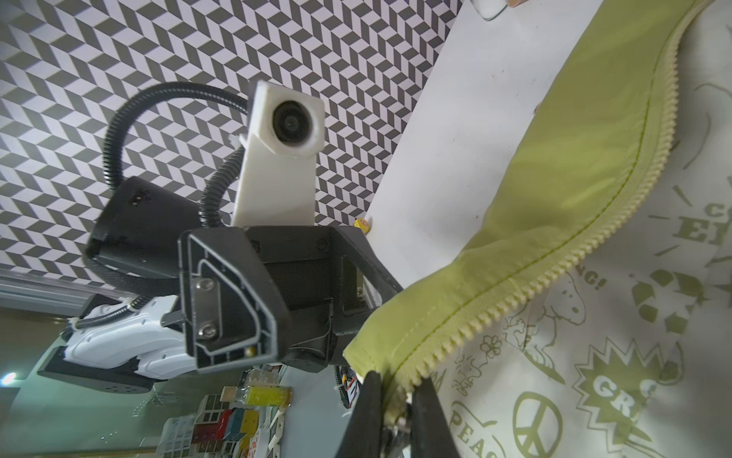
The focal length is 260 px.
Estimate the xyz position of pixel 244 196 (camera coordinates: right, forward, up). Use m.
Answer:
(-0.079, 0.145, 0.020)

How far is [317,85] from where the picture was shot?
517mm

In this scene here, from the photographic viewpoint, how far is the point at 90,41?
391 mm

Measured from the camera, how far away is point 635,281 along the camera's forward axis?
14.2 cm

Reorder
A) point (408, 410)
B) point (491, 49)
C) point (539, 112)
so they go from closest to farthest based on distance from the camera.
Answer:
point (408, 410) → point (539, 112) → point (491, 49)

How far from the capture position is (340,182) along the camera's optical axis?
611mm

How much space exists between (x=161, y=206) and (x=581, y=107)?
0.316 metres

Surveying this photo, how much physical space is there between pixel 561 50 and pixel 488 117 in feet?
0.289

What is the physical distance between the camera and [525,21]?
0.320 meters

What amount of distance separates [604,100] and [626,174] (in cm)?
7.0

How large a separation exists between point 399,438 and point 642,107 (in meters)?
0.215

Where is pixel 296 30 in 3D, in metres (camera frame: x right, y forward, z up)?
(-0.162, 0.471, 0.353)

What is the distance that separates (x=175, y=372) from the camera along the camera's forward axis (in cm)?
36.6

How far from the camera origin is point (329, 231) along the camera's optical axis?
170 millimetres

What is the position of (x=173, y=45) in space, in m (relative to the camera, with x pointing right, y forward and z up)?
(-0.352, 0.425, 0.294)

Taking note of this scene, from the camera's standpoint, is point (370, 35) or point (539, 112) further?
point (370, 35)

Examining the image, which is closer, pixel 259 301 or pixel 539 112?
pixel 259 301

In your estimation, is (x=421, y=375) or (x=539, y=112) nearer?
(x=421, y=375)

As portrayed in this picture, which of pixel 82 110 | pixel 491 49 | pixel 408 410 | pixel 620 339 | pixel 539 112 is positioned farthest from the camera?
pixel 82 110

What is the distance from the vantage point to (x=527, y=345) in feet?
0.544

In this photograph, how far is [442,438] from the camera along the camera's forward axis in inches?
2.39

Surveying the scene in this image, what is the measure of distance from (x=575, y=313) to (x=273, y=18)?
23.32 inches
